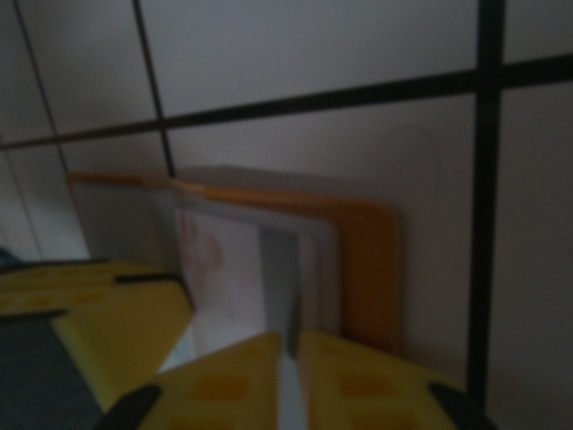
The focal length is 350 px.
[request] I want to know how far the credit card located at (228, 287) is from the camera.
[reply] approximately 4.2in
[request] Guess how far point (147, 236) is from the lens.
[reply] approximately 5.3in
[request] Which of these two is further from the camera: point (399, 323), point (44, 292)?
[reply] point (44, 292)
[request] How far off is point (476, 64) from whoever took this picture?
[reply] approximately 2.3in
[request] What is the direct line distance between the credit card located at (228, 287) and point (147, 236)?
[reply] approximately 1.9in
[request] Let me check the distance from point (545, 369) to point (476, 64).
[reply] approximately 2.3in
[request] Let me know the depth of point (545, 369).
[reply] approximately 2.6in
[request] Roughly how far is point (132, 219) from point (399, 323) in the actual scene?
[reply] approximately 4.1in
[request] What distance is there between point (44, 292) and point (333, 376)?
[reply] approximately 3.7in
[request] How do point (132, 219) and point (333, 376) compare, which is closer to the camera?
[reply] point (333, 376)
